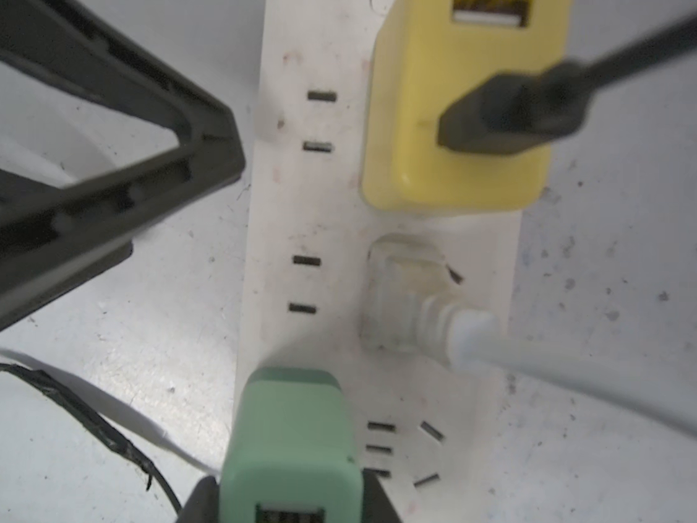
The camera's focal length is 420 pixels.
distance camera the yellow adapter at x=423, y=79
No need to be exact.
85 millimetres
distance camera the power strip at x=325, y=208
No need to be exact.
135 millimetres
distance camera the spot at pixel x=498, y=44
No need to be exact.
85 millimetres
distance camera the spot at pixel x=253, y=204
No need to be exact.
132 millimetres
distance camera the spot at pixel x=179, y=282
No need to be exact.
141 millimetres
